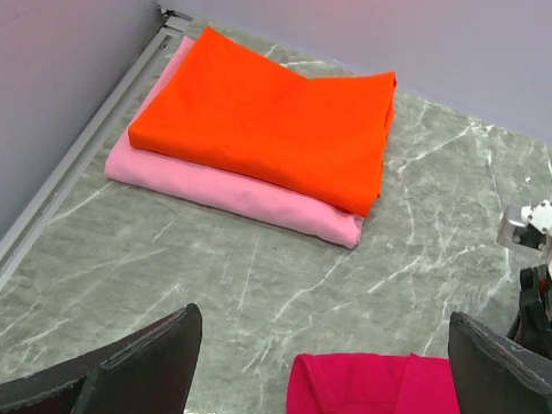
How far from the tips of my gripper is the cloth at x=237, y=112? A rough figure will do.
16in.
